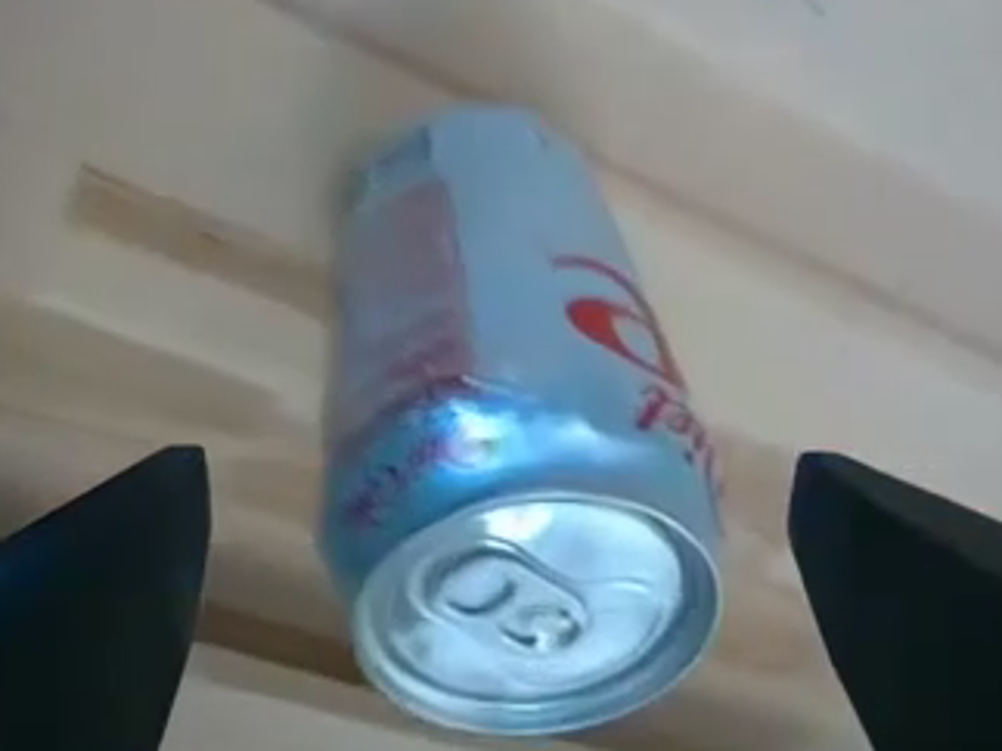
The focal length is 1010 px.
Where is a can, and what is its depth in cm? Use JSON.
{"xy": [522, 476], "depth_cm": 13.5}
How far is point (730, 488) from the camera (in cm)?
30.3
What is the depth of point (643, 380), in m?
0.15
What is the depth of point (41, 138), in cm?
23.3
